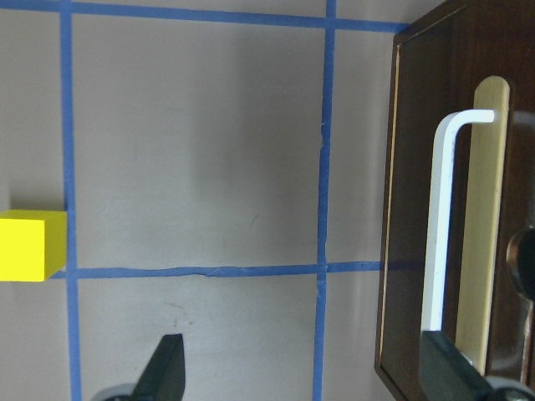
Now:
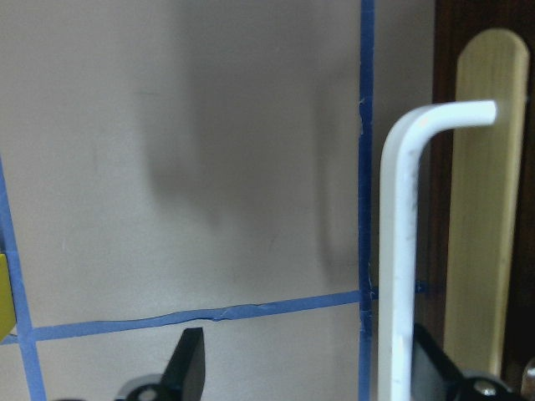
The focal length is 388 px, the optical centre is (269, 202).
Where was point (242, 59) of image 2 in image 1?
[239, 90]
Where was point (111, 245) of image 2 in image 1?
[139, 212]
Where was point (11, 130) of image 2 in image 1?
[81, 127]
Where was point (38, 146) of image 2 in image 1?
[98, 139]
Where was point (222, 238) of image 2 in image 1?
[217, 214]
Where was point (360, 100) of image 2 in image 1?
[322, 123]
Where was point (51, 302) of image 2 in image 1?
[92, 250]
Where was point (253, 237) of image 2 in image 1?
[240, 216]
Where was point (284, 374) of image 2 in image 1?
[257, 325]
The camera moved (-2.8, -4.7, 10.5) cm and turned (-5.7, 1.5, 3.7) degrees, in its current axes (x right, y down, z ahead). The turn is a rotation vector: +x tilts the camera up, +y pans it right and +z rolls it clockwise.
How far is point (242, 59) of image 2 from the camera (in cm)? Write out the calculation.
In image 1: (239, 90)
Lens distortion: small
Without the rotation = (239, 90) rotated by (5.7, -1.5, -3.7) degrees = (219, 49)
Shift in x = 219 - 242 = -23 px
Pixels from centre = 219 - 269 = -50 px
Depth = (focal length · move right - pixels from centre · move ahead) / shift = (388 · (-2.8) - (-50) · 10.5) / (-23) = (-1086.4 - (-525)) / (-23) = -561.4 / (-23) = 24.4 cm
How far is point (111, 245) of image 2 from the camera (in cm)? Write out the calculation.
In image 1: (139, 212)
Lens distortion: small
Without the rotation = (139, 212) rotated by (5.7, -1.5, -3.7) degrees = (127, 182)
Shift in y = 182 - 245 = -63 px
Pixels from centre = 182 - 202 = -20 px
Depth = (focal length · move down - pixels from centre · move ahead) / shift = (388 · (-4.7) - (-20) · 10.5) / (-63) = (-1823.6 - (-210)) / (-63) = -1613.6 / (-63) = 25.6 cm
